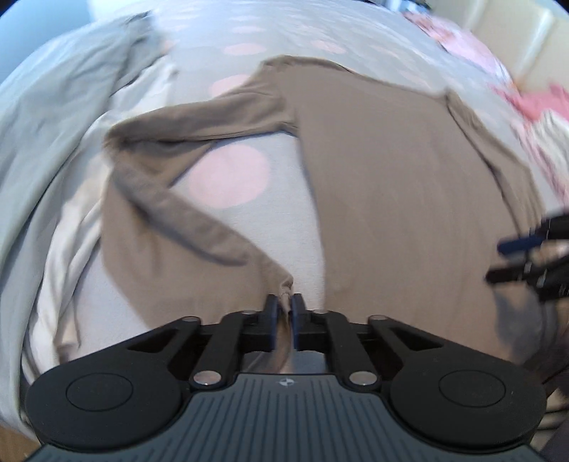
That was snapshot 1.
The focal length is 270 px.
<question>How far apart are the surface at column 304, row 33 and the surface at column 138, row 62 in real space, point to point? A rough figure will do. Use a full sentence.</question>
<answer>The surface at column 304, row 33 and the surface at column 138, row 62 sit about 38 cm from each other.</answer>
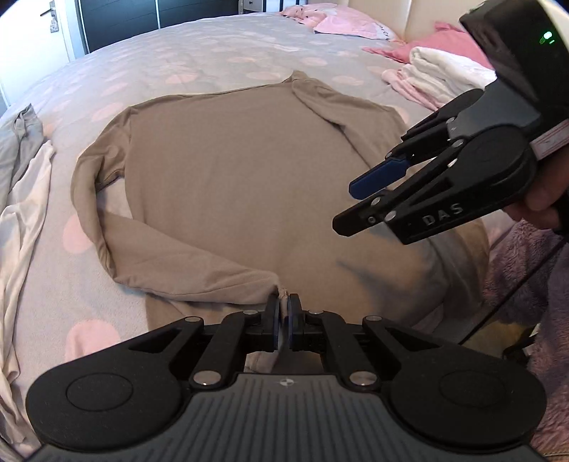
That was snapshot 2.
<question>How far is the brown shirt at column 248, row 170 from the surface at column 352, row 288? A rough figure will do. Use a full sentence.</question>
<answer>The brown shirt at column 248, row 170 and the surface at column 352, row 288 are 17 cm apart.</answer>
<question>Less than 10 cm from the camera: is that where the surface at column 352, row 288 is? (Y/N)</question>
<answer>N.</answer>
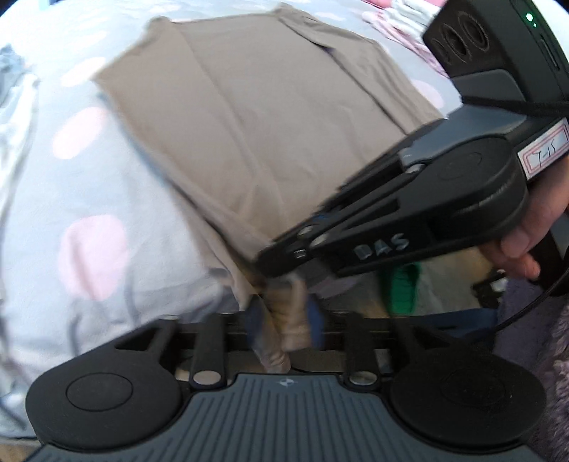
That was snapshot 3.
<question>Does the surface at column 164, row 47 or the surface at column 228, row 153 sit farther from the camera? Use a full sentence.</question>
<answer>Measured from the camera, the farther of the surface at column 164, row 47 and the surface at column 228, row 153 is the surface at column 164, row 47.</answer>
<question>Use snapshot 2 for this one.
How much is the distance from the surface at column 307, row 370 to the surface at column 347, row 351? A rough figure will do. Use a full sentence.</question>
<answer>The direct distance between the surface at column 307, row 370 and the surface at column 347, row 351 works out to 11 cm.</answer>
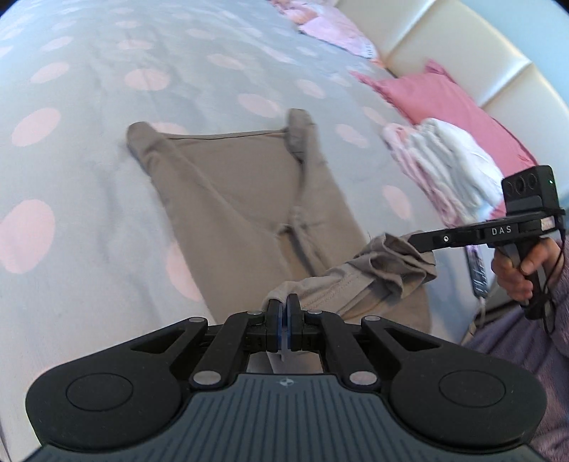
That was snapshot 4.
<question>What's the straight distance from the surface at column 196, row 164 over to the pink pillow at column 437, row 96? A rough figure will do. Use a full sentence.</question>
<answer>In the real scene, the surface at column 196, row 164 and the pink pillow at column 437, row 96 are separated by 80 cm, point to point.</answer>
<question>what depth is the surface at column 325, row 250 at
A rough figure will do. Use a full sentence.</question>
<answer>The scene depth at the surface at column 325, row 250 is 28 cm.</answer>
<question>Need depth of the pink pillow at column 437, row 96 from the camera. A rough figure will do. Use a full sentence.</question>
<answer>The image puts the pink pillow at column 437, row 96 at a depth of 66 cm.</answer>
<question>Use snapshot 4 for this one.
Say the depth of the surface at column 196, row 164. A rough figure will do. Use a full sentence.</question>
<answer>The z-distance from the camera to the surface at column 196, row 164 is 26 cm.</answer>
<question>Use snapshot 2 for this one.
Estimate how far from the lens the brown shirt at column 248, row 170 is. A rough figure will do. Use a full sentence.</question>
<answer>From where the picture was taken, the brown shirt at column 248, row 170 is about 29 cm away.</answer>
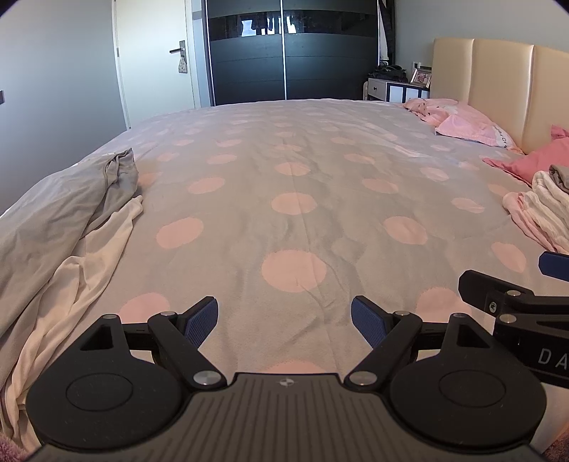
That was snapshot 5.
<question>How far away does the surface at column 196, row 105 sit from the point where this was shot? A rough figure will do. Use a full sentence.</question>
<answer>From the viewpoint of this photo, the surface at column 196, row 105 is 217 cm away.</answer>
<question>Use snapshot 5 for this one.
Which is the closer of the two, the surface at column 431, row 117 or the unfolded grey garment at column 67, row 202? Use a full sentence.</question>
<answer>For the surface at column 431, row 117 versus the unfolded grey garment at column 67, row 202, closer to the camera is the unfolded grey garment at column 67, row 202.</answer>
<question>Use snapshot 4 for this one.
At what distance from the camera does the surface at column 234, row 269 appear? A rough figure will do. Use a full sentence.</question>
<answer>The surface at column 234, row 269 lies at roughly 23 cm from the camera.</answer>
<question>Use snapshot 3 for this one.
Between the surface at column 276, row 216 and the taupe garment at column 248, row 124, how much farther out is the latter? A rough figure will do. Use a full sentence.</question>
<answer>The distance from the camera to the taupe garment at column 248, row 124 exceeds that to the surface at column 276, row 216 by 3 cm.</answer>
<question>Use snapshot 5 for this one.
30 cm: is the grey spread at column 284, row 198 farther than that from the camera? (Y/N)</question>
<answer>Y.</answer>
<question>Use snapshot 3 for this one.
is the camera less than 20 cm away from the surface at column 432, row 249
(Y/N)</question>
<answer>Y.</answer>
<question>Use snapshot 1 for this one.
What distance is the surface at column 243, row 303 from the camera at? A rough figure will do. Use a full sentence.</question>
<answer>The depth of the surface at column 243, row 303 is 16 cm.</answer>
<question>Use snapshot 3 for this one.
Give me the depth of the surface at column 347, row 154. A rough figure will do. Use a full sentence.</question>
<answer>As far as I can tell, the surface at column 347, row 154 is 24 cm from the camera.</answer>
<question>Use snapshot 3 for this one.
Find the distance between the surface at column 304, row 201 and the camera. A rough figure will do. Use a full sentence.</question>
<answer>As far as I can tell, the surface at column 304, row 201 is 21 cm from the camera.</answer>
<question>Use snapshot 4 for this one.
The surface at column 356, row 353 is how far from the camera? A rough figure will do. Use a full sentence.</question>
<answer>From the lens, the surface at column 356, row 353 is about 7 cm away.</answer>
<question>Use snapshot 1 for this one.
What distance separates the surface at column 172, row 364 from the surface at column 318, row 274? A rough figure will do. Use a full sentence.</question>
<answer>The direct distance between the surface at column 172, row 364 and the surface at column 318, row 274 works out to 13 cm.</answer>
